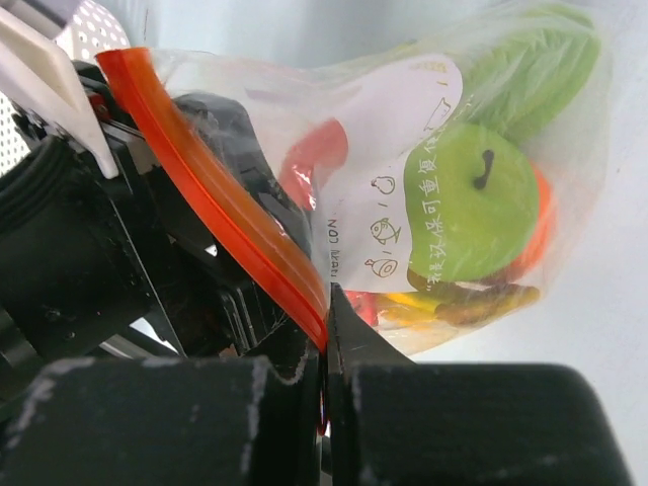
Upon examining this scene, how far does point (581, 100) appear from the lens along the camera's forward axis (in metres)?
0.261

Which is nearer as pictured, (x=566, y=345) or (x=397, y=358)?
(x=397, y=358)

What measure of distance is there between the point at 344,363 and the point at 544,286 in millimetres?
271

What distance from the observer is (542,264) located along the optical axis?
291mm

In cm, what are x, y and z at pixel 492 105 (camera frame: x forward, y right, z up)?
(27.7, 11.8, 9.4)

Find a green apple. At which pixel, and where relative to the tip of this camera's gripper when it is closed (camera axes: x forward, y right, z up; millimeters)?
(471, 197), offset (126, 103, 46)

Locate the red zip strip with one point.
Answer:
(203, 172)

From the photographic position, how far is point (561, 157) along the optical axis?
27.3 centimetres

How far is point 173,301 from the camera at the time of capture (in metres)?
0.138

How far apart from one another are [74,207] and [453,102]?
9.80 inches

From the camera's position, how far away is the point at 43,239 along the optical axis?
11.8 centimetres

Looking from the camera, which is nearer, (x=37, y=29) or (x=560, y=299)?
(x=37, y=29)

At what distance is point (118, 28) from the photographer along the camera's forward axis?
35.3 centimetres

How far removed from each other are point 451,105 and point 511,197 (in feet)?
0.257

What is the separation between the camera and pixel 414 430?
0.031m

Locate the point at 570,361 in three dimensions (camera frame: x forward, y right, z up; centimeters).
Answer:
(30.3, 19.1, -9.5)

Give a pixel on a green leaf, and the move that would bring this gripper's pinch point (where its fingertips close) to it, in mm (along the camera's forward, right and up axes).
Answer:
(537, 61), offset (109, 141, 134)

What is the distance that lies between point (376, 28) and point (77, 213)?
9.99 inches

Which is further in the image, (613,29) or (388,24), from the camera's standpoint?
(388,24)

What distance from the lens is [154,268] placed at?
129 millimetres
